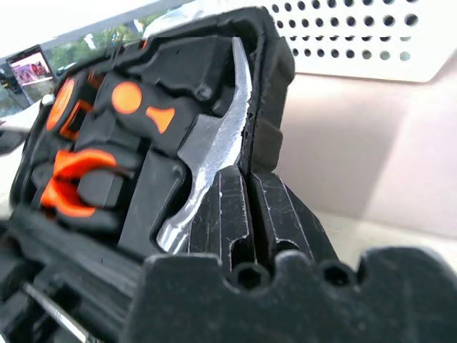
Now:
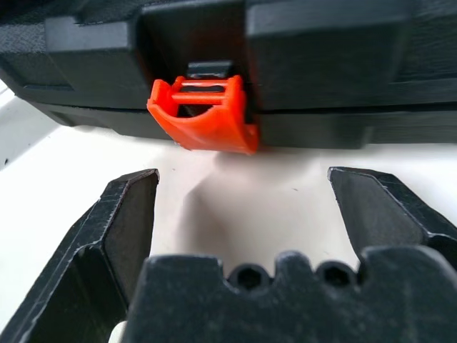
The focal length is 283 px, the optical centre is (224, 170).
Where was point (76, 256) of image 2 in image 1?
on the gripper
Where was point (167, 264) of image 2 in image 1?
on the gripper
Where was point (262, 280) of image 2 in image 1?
on the gripper
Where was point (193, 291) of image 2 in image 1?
on the gripper
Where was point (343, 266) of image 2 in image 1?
on the gripper
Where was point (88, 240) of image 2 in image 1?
on the gripper
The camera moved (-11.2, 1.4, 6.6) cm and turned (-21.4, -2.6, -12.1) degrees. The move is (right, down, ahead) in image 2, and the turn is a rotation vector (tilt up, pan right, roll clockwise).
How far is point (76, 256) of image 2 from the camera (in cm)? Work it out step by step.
In image 1: it moves with the camera, so can't triangulate
Depth: about 5.7 cm
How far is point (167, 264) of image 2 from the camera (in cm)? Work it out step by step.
In image 1: it moves with the camera, so can't triangulate
Depth: about 5.2 cm
